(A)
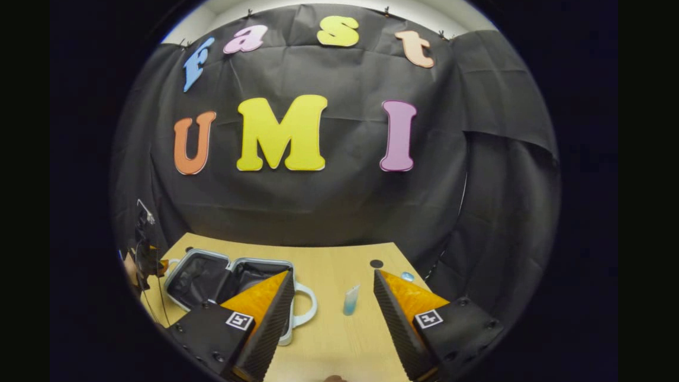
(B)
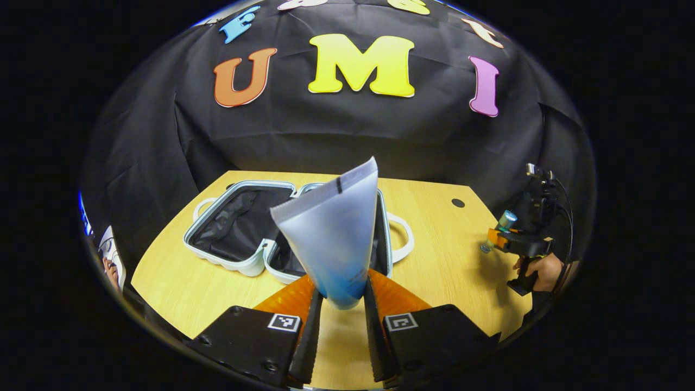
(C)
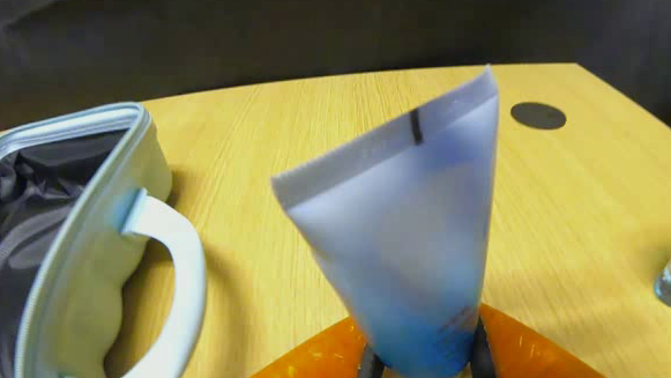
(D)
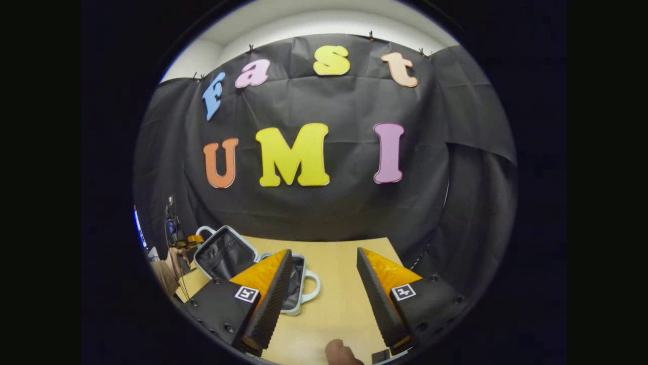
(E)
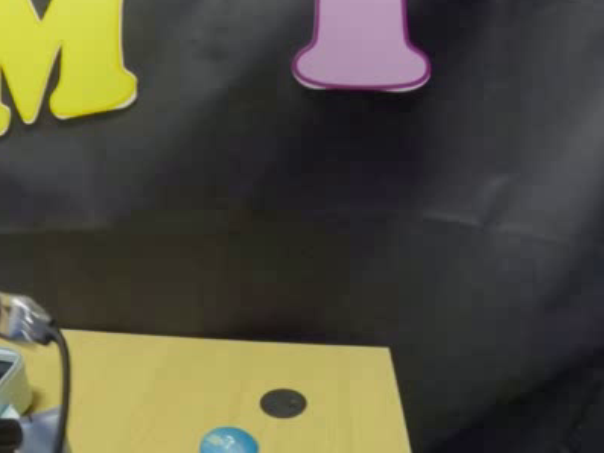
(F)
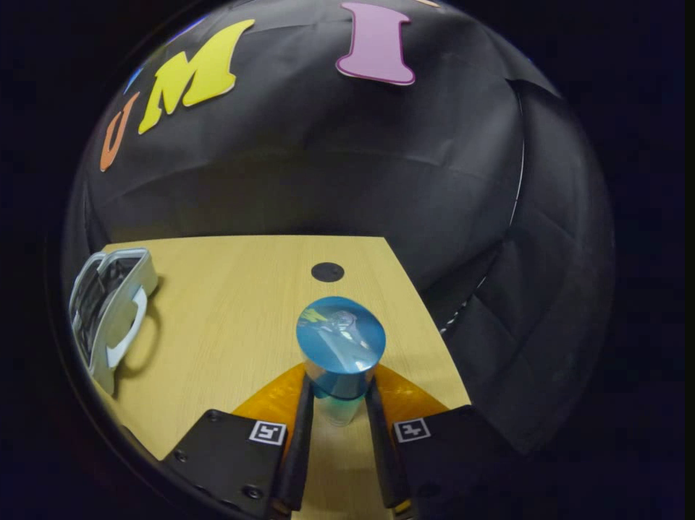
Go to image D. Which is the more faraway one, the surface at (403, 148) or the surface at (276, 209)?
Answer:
surface at (276, 209)
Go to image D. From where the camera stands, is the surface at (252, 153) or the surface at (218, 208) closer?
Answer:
surface at (252, 153)
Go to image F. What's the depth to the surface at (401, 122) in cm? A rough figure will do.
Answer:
46
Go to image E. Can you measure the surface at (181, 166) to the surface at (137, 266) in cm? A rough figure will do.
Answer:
19
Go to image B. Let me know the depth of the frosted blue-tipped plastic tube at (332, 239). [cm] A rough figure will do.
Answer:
7
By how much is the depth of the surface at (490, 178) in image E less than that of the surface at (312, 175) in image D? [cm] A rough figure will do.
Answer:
13
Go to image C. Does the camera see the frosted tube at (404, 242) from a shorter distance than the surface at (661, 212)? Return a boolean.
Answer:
True
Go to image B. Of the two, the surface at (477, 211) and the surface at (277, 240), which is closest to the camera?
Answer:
surface at (277, 240)
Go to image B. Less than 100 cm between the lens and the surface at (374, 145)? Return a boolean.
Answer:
True
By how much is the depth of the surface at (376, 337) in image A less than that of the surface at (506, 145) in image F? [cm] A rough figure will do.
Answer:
12
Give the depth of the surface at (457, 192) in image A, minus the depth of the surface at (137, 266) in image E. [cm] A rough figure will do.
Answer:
13
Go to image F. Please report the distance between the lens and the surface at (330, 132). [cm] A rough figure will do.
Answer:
46
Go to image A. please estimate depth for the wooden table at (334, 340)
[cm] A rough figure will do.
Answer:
35
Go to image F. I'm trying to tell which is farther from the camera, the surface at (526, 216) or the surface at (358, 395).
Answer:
surface at (526, 216)
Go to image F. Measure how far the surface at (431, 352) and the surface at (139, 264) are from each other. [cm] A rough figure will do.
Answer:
44
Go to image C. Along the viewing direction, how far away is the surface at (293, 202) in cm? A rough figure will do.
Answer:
6
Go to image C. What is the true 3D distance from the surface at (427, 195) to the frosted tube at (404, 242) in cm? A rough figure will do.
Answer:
1
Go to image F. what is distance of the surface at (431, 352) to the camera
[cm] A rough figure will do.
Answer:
26
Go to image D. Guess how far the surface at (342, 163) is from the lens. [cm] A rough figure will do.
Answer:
76
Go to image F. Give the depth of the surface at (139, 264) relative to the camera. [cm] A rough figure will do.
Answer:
26
